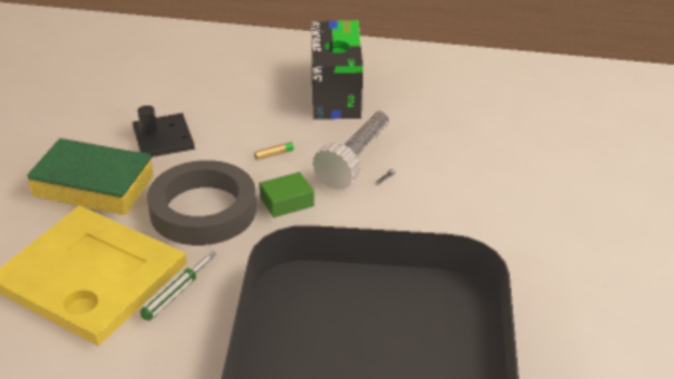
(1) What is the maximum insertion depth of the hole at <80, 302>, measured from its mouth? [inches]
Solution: 0.4
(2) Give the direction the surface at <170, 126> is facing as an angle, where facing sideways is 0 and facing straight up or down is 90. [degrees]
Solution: 90
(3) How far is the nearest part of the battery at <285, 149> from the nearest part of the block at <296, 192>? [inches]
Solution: 2.3
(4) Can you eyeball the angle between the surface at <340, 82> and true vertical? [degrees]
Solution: 0
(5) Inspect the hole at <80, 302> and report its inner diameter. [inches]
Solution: 1.2
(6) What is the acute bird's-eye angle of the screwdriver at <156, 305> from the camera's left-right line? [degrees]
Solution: 58
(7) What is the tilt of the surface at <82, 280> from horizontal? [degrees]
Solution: 0
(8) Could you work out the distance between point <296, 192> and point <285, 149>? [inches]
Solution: 3.8
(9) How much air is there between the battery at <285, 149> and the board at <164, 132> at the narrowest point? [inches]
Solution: 2.7
